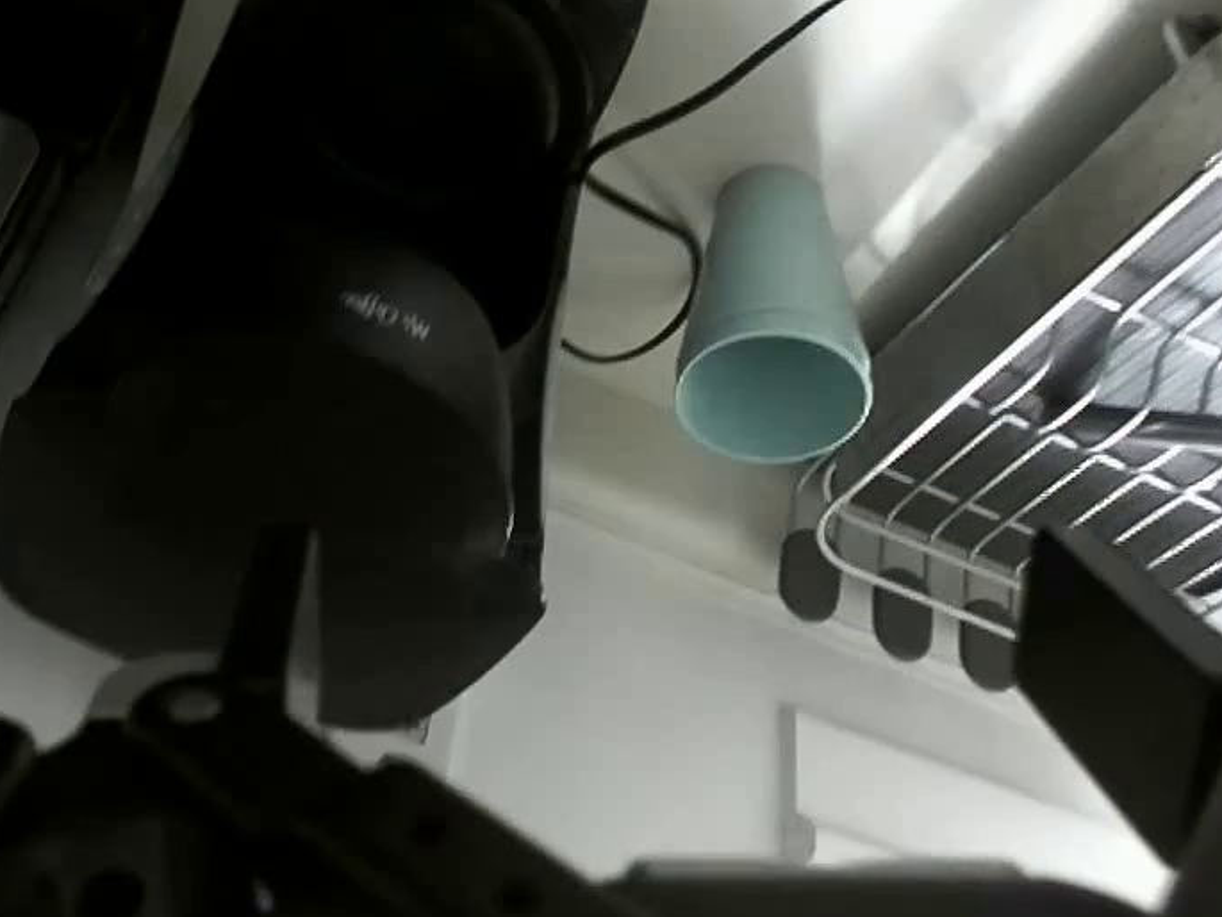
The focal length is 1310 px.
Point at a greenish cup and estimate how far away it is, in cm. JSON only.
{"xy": [769, 398], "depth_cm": 63.5}
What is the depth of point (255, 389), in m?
0.41
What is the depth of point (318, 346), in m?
0.40
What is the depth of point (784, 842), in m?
0.72
